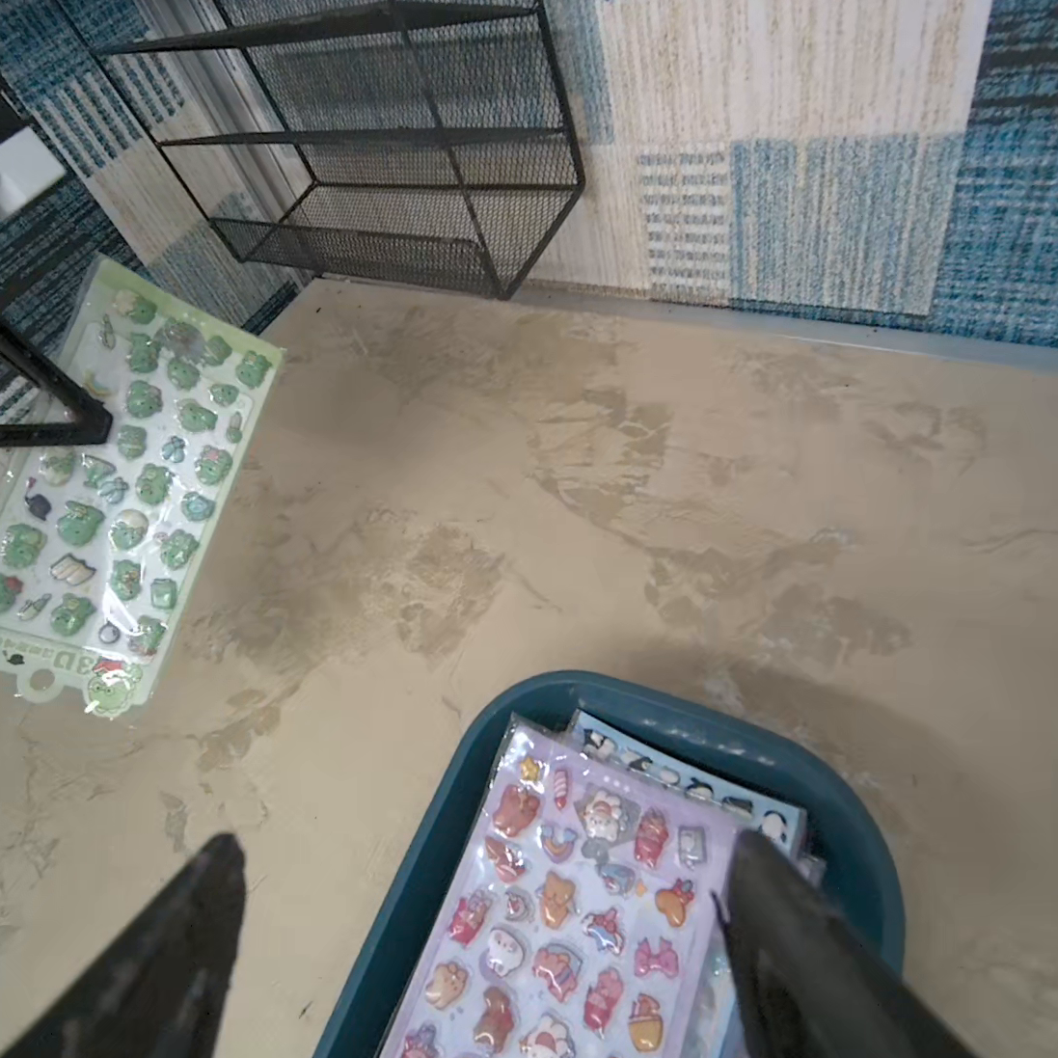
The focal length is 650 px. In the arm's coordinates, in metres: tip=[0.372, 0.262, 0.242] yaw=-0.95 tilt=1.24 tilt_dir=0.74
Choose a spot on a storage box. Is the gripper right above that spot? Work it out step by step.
Storage box: at (620, 694)
Where the gripper would land: (656, 1047)
Offset right in the picture ≈ 0.007 m (as if seen from straight overhead; perspective puts the point's pixel left of the landing spot)
Offset up in the picture ≈ 0.111 m
Picture right, in the arm's axes = (cos(yaw), sin(yaw)) = (cos(-0.95), sin(-0.95)) = (0.582, -0.813)
Picture up, in the arm's axes = (-sin(yaw), cos(yaw)) = (0.813, 0.582)
Move = offset right · picture right + offset up · picture up = 0.007 · (0.582, -0.813) + 0.111 · (0.813, 0.582) = (0.094, 0.059) m
Target = tip + move = (0.372, 0.262) + (0.094, 0.059) = (0.466, 0.321) m
Distance to move = √(0.094² + 0.059²) = 0.111 m
Lined up (within 0.02 m)? 0.111 ≥ 0.02, so no
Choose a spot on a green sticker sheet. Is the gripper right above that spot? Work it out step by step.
Green sticker sheet: at (112, 499)
Where the gripper would land: (656, 1047)
Offset right in the picture ≈ -0.222 m
Offset up in the picture ≈ 0.199 m
Picture right, in the arm's axes = (cos(yaw), sin(yaw)) = (cos(-0.95), sin(-0.95)) = (0.582, -0.813)
Picture up, in the arm's axes = (-sin(yaw), cos(yaw)) = (0.813, 0.582)
Move = offset right · picture right + offset up · picture up = -0.222 · (0.582, -0.813) + 0.199 · (0.813, 0.582) = (0.033, 0.296) m
Target = tip + move = (0.372, 0.262) + (0.033, 0.296) = (0.405, 0.558) m
Distance to move = √(0.033² + 0.296²) = 0.298 m
Lined up (within 0.02 m)? 0.298 ≥ 0.02, so no
